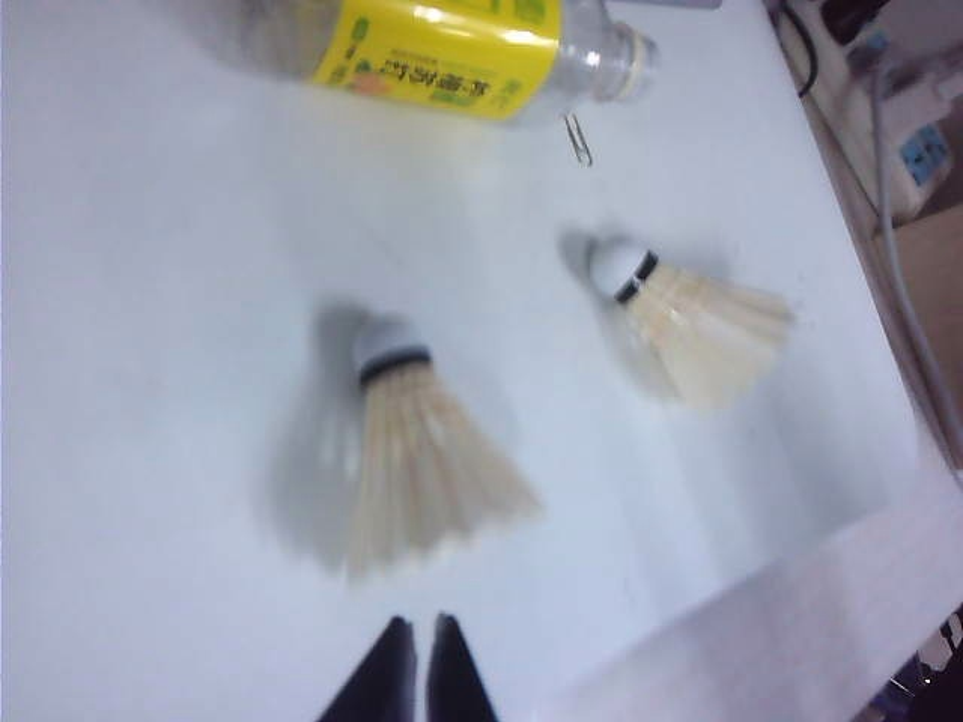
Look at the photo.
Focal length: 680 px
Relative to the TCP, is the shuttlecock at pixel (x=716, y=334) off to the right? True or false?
true
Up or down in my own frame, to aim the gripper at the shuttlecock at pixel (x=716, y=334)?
down
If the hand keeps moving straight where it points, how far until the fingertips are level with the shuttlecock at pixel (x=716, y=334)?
19.6 cm
